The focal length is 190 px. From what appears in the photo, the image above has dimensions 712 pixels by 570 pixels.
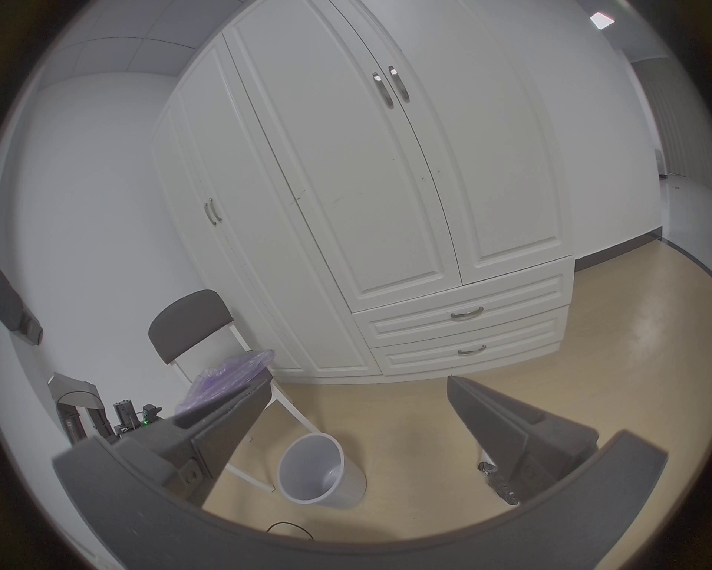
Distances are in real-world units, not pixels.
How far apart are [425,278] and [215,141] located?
927 mm

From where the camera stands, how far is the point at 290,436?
77.2cm

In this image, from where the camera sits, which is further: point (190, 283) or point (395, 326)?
point (190, 283)

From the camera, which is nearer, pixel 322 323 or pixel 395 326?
pixel 395 326

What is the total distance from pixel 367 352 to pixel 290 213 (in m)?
0.623

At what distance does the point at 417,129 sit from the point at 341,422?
111.5 cm

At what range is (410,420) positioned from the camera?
0.659 metres

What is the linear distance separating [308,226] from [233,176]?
36.7 centimetres

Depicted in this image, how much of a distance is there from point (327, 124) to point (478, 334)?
829 millimetres

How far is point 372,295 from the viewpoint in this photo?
2.150 feet

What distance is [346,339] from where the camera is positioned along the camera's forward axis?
0.791 m

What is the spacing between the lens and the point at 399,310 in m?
0.649

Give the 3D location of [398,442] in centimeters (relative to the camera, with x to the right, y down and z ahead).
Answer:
(16.1, 59.0, 59.2)

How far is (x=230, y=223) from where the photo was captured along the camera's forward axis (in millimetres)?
679

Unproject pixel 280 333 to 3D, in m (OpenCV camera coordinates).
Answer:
(-0.373, 0.237, 0.904)

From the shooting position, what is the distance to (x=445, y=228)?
49.4 cm

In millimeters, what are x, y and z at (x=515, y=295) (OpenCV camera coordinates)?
(511, 32, 505)

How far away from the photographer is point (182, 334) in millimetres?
640

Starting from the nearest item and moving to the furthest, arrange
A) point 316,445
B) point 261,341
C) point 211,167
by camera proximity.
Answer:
point 316,445 < point 211,167 < point 261,341

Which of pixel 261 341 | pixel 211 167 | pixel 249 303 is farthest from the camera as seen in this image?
pixel 261 341

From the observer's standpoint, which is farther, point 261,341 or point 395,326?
point 261,341

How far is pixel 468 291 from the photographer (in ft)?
1.799

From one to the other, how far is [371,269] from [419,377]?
1.822ft
